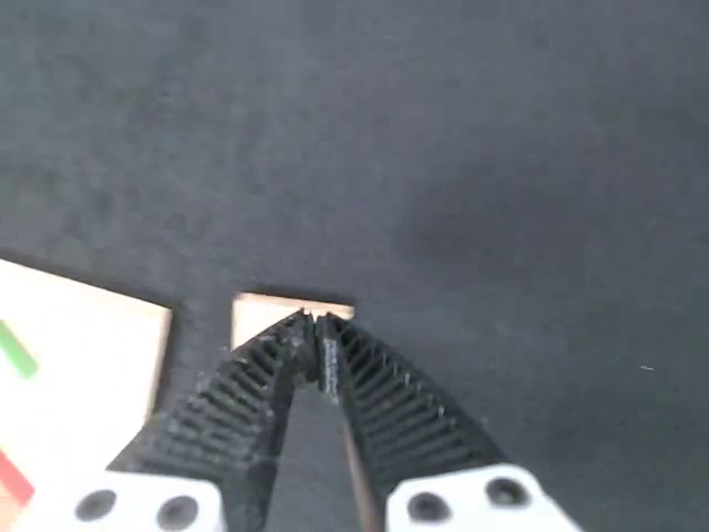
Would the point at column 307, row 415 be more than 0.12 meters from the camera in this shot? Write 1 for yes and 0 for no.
1

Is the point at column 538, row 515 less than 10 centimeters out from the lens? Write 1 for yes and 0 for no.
1

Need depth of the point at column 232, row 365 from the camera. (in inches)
Looks like 4.1 inches.

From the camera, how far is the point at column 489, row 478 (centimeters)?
It's 7.7 centimeters away.

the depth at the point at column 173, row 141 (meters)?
About 0.148 meters.

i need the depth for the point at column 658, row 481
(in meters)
Its depth is about 0.185 meters.

